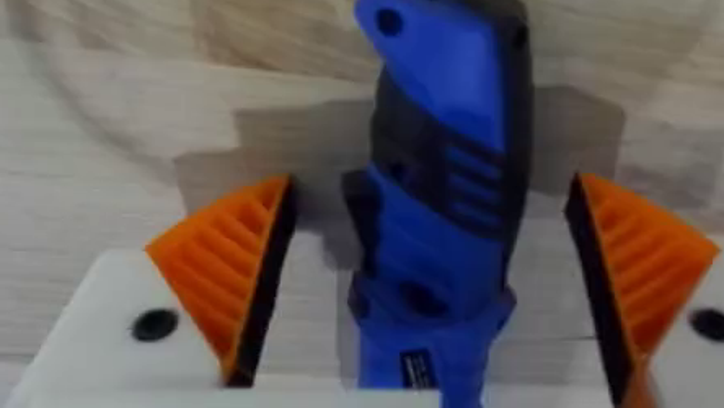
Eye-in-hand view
what is distance of the spot at column 468, row 399 to the camera
Use centimetres. Leave out the unit.
Answer: 21.3
what is distance of the spot at column 429, row 87 to the camera
Use centimetres. Leave out the unit.
Answer: 14.8
what is distance of the spot at column 457, row 248 to the camera
Use centimetres. Leave out the unit.
Answer: 16.8
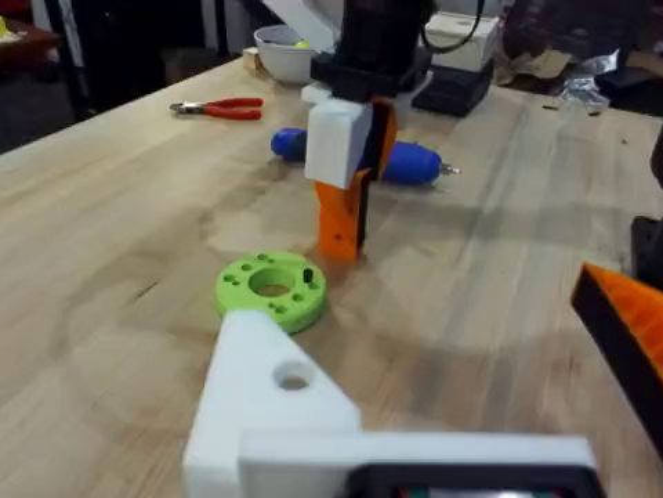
what is distance of the spot at column 336, row 94 to the camera
Use centimetres. Leave out the unit.
Answer: 35.4
what is distance of the spot at column 328, row 448 to the camera
Use centimetres. Leave out the unit.
Answer: 10.0
what is distance of the spot at column 53, row 105 to the camera
Use centimetres. Leave out the unit.
Answer: 296.3
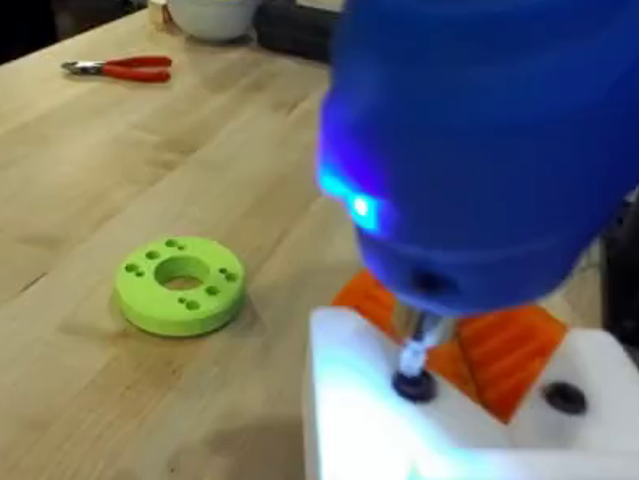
what is distance of the spot at column 71, row 396 to the camera
Use centimetres. Leave out the unit.
Answer: 32.9
what is distance of the spot at column 134, row 290 to the camera
Use centimetres. Leave out the unit.
Answer: 37.7
what is distance of the spot at column 231, row 131 to the camera
Use centimetres. Leave out the unit.
Answer: 61.9
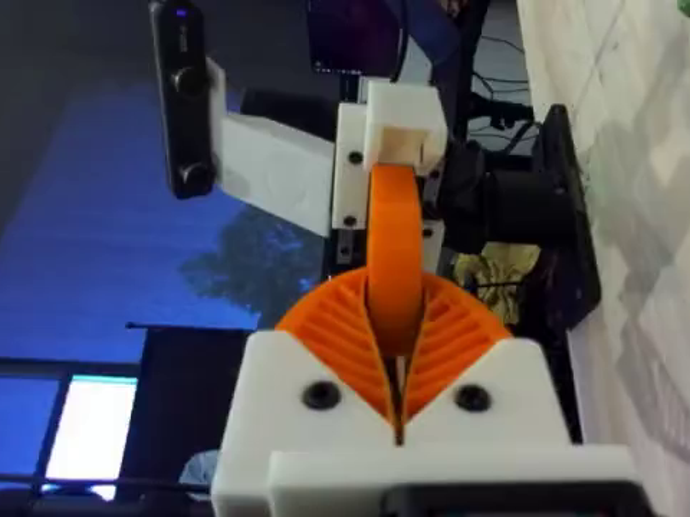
what is distance of the spot at column 69, row 29 to the camera
Use centimetres. Leave out the unit.
Answer: 346.5
what is distance of the spot at column 562, row 269 to the camera
Use centimetres. Leave out the unit.
Answer: 41.8
what is distance of the spot at column 213, row 88 to the camera
Use centimetres. Leave out the unit.
Answer: 33.0
